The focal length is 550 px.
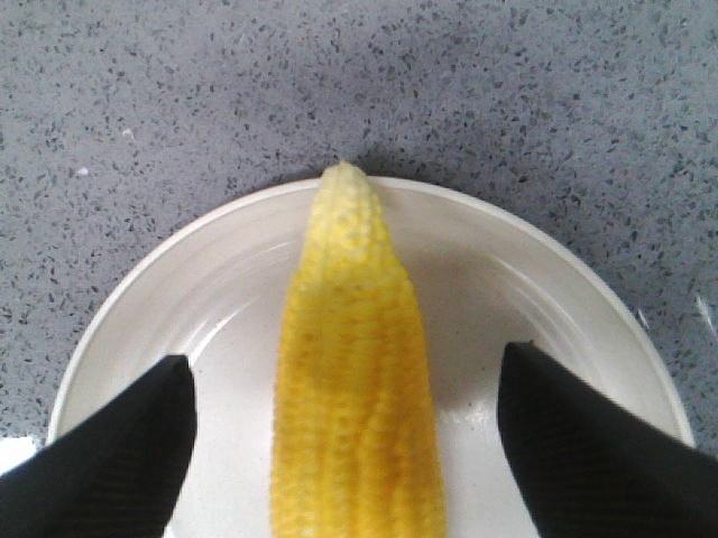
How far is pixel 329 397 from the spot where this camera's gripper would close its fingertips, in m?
0.017

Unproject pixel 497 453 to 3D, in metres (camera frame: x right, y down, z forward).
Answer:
(0.049, 0.069, 0.184)

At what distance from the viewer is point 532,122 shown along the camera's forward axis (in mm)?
193

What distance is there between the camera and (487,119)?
0.636 ft

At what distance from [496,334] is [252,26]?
13.9 cm

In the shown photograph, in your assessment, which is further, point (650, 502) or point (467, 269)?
point (467, 269)

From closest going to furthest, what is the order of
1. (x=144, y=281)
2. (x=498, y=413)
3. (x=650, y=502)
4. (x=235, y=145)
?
(x=650, y=502), (x=498, y=413), (x=144, y=281), (x=235, y=145)

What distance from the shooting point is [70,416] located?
0.181 m

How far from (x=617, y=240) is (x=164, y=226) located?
15.8 centimetres

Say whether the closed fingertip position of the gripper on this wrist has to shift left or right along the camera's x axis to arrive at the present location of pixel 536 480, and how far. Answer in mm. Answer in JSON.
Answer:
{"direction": "right", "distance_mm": 34}

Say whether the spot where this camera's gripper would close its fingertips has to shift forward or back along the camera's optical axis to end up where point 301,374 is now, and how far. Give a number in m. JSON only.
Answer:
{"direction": "forward", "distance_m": 0.018}

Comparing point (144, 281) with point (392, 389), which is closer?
point (392, 389)

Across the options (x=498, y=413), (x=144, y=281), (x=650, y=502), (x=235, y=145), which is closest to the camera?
(x=650, y=502)

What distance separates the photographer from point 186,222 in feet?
0.661

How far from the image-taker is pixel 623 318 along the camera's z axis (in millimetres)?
162

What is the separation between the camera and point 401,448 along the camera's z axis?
13.4cm

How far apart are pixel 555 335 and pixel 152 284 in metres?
0.130

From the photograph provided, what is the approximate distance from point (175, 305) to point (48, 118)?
0.304ft

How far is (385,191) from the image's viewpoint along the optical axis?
17.0cm

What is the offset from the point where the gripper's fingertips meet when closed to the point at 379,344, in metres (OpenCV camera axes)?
(0.007, -0.006, 0.014)

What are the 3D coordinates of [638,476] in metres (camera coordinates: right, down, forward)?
(0.036, 0.029, 0.070)

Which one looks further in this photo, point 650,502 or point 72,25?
point 72,25

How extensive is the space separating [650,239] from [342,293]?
0.115m

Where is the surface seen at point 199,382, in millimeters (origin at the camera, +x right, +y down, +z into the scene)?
(-52, 49, 194)

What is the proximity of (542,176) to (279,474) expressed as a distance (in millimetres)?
127

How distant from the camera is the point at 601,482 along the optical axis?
79 mm

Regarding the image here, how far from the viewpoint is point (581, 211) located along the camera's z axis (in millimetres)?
190
